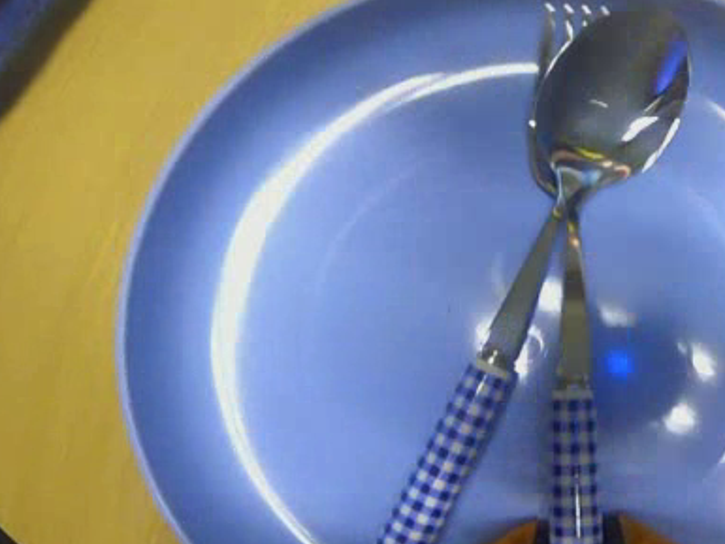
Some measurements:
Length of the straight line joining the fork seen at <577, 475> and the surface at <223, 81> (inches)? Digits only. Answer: 6.9
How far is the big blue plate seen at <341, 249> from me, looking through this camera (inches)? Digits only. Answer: 6.5
